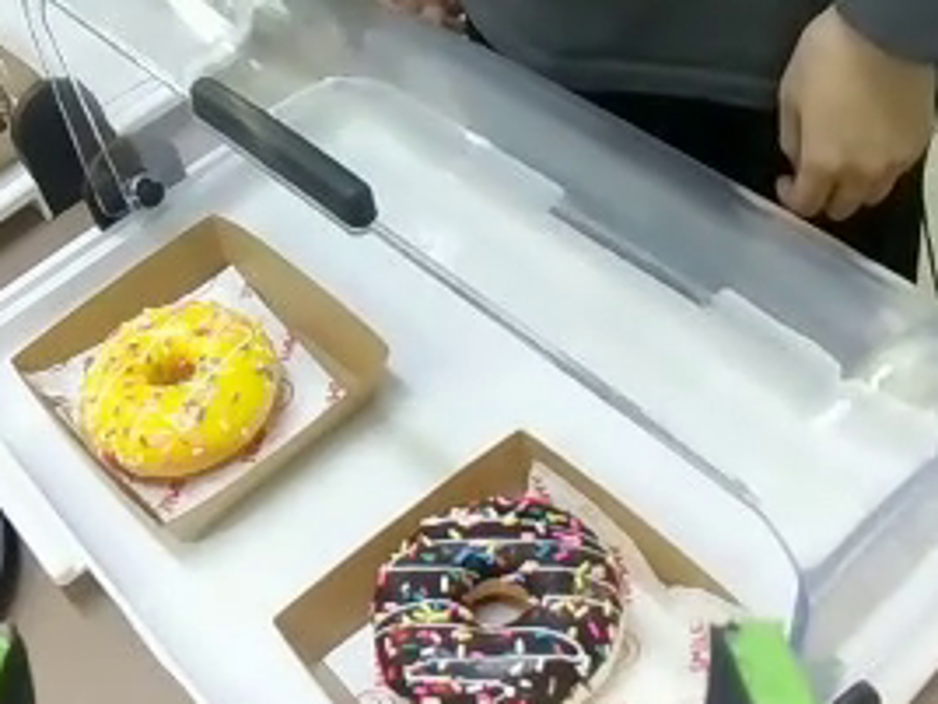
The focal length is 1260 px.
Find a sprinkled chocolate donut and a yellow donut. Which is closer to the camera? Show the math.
Sprinkled chocolate donut: pixel (509, 551), depth ≈ 45.5 cm
Yellow donut: pixel (183, 387), depth ≈ 55.3 cm
Compare the depths: 45.5 < 55.3
Closer: sprinkled chocolate donut
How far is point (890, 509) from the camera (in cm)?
30.3
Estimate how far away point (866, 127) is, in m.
0.585
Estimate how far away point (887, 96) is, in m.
0.580
